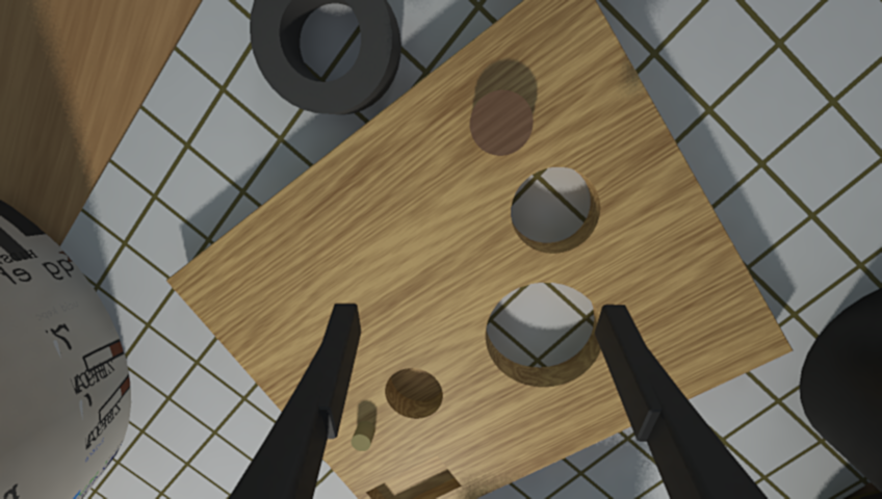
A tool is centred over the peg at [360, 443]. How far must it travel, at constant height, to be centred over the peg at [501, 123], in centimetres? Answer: 16.0 cm
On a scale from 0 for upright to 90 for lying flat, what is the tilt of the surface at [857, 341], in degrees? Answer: 0°
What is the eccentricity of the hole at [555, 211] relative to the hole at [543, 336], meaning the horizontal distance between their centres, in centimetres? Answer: 5.7 cm
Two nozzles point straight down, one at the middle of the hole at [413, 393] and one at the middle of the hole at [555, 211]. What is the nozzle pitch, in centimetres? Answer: 10.9 cm
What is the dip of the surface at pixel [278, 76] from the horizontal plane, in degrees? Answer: 0°
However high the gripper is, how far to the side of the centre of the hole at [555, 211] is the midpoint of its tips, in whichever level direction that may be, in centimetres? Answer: 3.8 cm
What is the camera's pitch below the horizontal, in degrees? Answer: 73°
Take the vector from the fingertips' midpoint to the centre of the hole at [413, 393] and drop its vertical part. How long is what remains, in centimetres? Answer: 7.4 cm
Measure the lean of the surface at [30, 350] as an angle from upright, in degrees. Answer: 8°
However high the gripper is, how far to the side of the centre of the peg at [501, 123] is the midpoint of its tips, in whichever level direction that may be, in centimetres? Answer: 5.8 cm
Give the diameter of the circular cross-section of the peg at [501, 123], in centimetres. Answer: 2.4 cm
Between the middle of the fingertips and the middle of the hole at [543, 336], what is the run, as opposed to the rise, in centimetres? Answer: 4.5 cm
